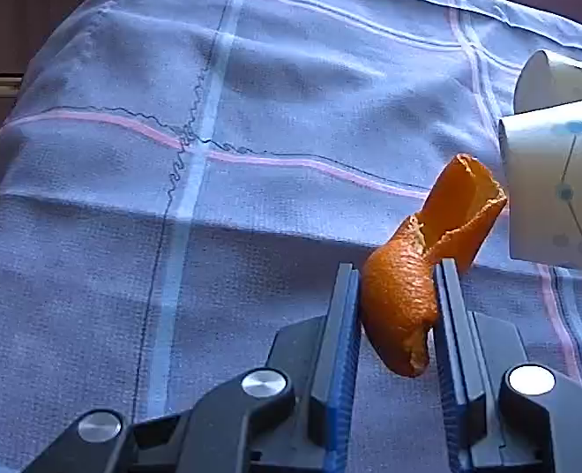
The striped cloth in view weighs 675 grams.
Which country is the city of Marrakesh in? Morocco
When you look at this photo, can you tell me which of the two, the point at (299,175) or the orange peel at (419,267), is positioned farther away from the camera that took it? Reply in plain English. the point at (299,175)
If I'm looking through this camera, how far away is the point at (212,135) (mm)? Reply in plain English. About 246 mm.
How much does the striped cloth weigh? The striped cloth weighs 675 grams.
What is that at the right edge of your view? It looks like white paper cups with a blue dotted pattern.
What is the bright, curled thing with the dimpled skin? A piece of orange peel
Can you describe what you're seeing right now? My gripper's two jaws are on either side of a curled piece of orange peel above a blue cloth with pink and light blue stripes, with white patterned cups off to the right.
